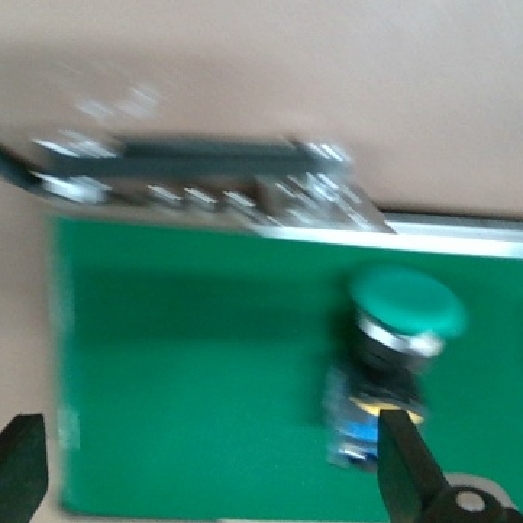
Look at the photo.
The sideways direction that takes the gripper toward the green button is right.
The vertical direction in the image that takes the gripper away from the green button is down.
